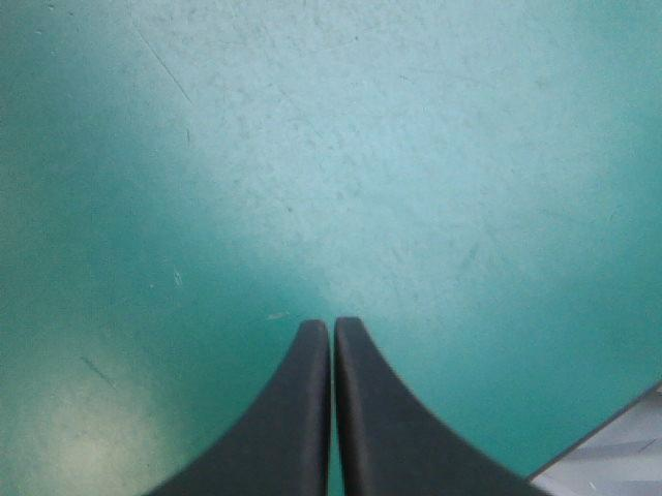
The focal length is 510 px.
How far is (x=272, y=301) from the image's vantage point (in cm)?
24.6

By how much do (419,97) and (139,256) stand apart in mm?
159

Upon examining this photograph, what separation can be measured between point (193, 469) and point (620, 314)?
0.25 meters

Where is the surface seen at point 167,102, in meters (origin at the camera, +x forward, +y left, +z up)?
(0.249, 0.077, 0.058)

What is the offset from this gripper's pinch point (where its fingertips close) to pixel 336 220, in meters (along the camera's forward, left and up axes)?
(0.133, -0.003, 0.032)

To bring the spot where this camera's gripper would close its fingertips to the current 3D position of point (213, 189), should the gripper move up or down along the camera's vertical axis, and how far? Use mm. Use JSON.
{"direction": "up", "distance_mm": 47}

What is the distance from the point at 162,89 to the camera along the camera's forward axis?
25.0 cm

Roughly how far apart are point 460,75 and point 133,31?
0.16 m

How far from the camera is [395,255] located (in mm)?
254

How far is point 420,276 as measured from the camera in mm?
254

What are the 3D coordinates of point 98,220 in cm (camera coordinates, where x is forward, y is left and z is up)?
(24.2, 10.7, 0.1)

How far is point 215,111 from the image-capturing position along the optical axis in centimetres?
25.1

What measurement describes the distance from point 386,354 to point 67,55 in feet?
0.69

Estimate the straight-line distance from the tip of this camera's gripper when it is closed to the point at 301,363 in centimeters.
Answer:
2.7

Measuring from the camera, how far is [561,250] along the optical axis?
0.853 feet

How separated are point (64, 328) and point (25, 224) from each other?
2.02 inches

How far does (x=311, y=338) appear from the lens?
104 millimetres

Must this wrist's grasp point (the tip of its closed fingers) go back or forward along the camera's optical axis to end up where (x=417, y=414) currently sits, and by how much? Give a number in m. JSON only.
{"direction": "back", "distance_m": 0.043}

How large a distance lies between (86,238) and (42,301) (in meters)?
0.03

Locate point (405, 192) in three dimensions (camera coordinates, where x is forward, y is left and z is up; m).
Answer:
(0.257, -0.040, 0.015)

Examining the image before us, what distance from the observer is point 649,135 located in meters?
0.27

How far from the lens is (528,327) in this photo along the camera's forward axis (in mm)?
254
